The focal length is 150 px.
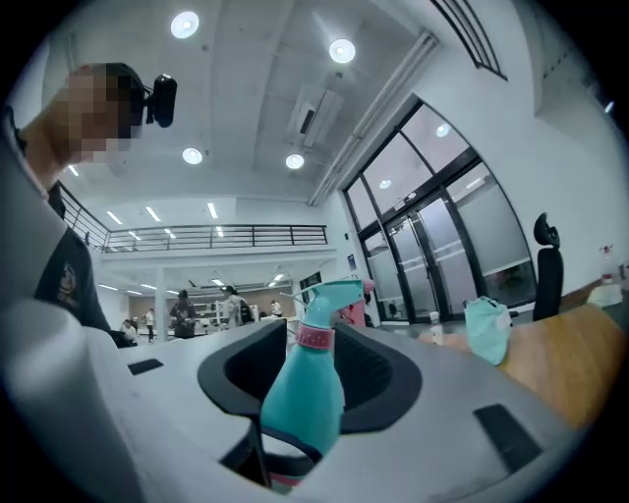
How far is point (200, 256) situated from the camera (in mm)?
3255

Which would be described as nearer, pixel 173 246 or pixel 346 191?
pixel 173 246

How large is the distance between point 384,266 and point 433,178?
2.195 m

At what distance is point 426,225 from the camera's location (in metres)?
2.421

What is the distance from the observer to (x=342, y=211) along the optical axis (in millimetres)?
4085

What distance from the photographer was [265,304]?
4.958 meters

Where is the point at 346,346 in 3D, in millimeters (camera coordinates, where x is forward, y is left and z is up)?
(77, -21, -57)

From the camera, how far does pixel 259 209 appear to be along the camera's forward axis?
13.705 feet

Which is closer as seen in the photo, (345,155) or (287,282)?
(345,155)

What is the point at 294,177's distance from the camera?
4.534 metres

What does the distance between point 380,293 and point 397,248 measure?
1.235m

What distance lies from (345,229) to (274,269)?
240.8cm

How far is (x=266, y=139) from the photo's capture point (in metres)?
3.282

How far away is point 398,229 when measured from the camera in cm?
298.7

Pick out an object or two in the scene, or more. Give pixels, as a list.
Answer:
- bottle [304, 393]

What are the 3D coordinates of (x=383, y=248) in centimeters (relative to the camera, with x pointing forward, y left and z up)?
(338.0, -176.5, 4.4)

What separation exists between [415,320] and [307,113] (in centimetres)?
495.5

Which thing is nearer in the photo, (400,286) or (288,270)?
(400,286)
